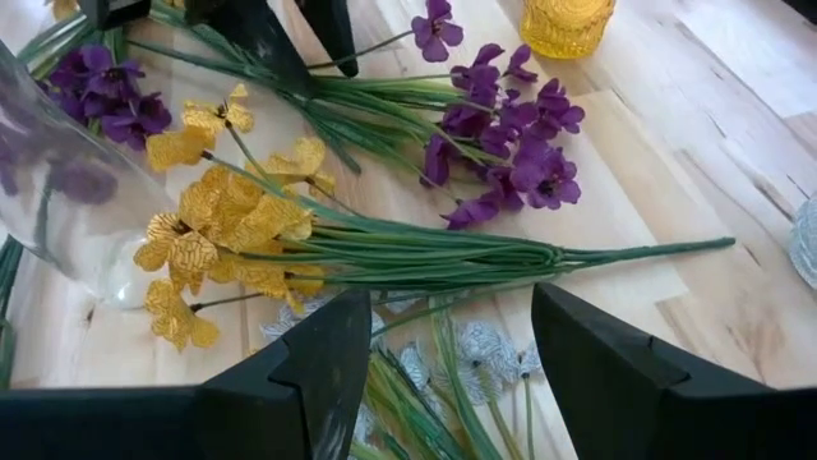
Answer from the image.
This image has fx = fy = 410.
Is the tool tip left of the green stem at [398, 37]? no
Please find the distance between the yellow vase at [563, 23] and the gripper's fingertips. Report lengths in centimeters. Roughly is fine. 27 centimeters
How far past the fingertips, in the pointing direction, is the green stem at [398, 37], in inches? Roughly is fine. 10 inches
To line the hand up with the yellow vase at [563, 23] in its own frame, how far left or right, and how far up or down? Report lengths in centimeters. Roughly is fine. right: 10 centimeters, then up: 9 centimeters
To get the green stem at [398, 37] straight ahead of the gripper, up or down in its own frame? up
